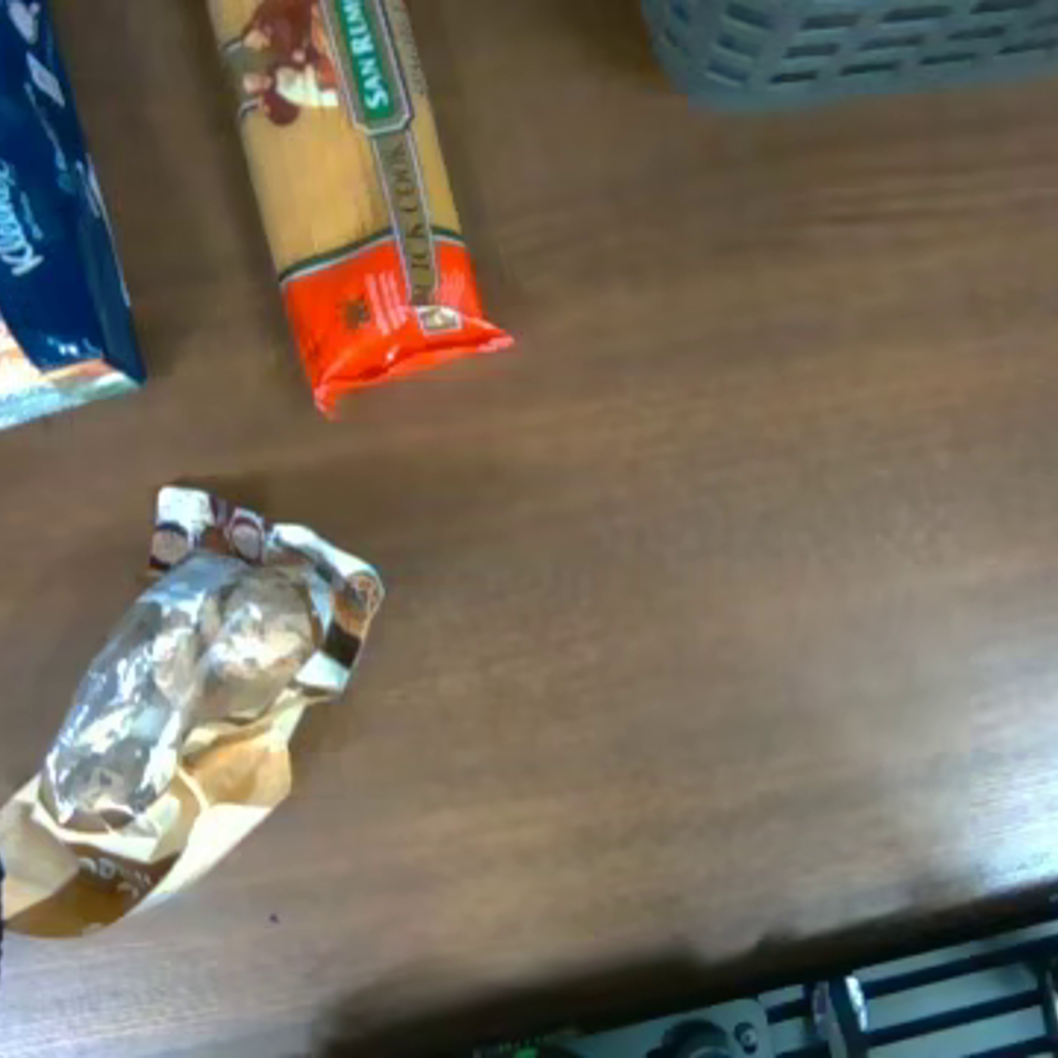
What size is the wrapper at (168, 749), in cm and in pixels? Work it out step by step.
Real span ≈ 18.0 cm
Opposite edges: (71, 936), (285, 527)
Span in the image = √((285 − 71)² + (936 − 527)²) = 462 px
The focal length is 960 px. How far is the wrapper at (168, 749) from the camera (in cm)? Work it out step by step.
Depth = focal length × real span ÷ span in the image = 960 × 18.0 ÷ 462 = 37.4 cm
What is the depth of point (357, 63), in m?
0.41
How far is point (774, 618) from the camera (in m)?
0.43
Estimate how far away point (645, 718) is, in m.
0.43
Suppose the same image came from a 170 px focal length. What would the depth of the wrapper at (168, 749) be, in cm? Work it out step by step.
Depth = focal length × real span ÷ span in the image = 170 × 18.0 ÷ 462 = 6.6 cm
